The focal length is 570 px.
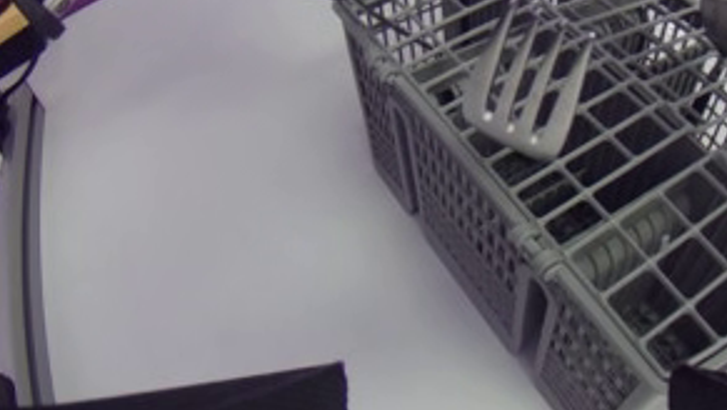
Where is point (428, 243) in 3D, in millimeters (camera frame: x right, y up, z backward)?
(35, -21, -309)

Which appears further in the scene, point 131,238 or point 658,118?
point 131,238

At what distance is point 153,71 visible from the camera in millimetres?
453

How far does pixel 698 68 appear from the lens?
0.641 ft

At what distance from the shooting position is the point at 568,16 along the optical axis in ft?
0.728

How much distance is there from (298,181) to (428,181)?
0.123 meters

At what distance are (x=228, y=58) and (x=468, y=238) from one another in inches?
11.45

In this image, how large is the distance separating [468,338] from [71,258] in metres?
0.269

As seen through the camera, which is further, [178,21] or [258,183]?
[178,21]

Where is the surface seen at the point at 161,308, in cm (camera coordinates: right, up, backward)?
(-12.1, -5.8, -31.7)

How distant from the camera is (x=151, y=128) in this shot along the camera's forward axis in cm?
41.0

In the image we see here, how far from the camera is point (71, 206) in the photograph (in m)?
0.381

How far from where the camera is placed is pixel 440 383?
0.263 metres

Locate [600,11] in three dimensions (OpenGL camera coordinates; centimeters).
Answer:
(10.0, 8.7, -22.4)

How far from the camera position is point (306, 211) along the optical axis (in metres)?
0.338

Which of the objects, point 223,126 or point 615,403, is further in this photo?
point 223,126

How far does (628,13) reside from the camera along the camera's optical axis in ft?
0.718

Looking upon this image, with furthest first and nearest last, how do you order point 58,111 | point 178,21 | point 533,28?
point 178,21 → point 58,111 → point 533,28

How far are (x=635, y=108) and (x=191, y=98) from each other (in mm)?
332

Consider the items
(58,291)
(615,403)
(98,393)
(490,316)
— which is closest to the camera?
(615,403)

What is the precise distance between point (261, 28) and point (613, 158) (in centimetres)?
34.7

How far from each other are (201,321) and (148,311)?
0.125 feet

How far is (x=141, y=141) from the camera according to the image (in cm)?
40.4
